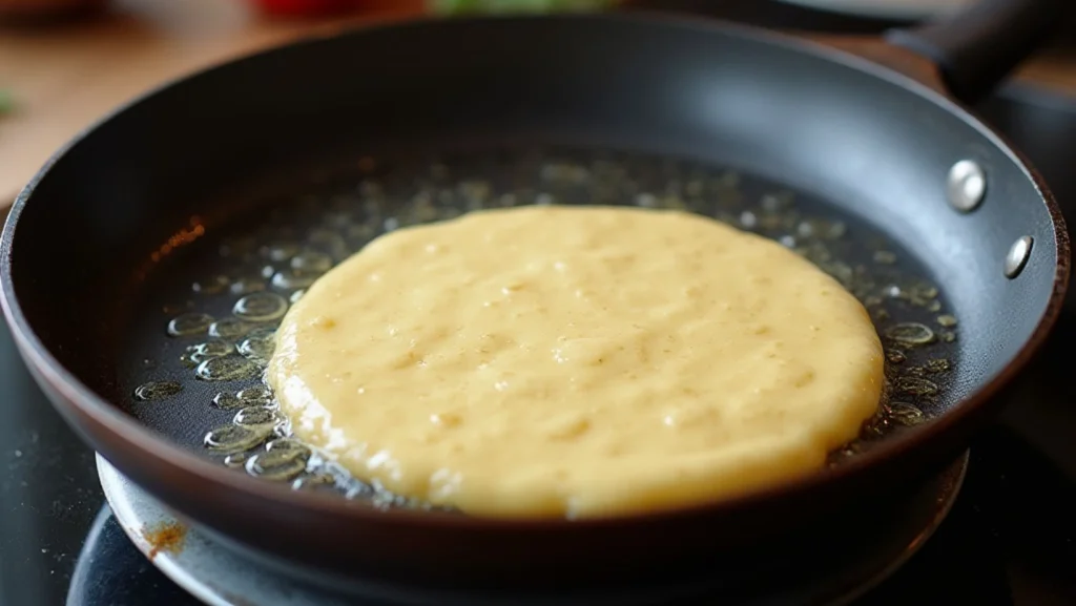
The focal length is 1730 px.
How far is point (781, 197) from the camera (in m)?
0.52
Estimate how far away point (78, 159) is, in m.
0.47
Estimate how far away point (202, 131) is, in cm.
52.1
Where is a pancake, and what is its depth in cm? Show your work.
Location: (578, 360)
Edges: (272, 364), (880, 360)
Span in pixels = √((880 - 272)² + (364 - 360)²) = 608 px
True span ≈ 14.8 cm
Depth = focal length · true span / span in pixels = 1730 · 14.8 / 608 = 42.1 cm
